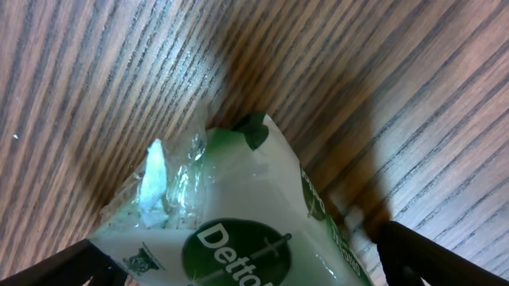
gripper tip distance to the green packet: 3.9 centimeters
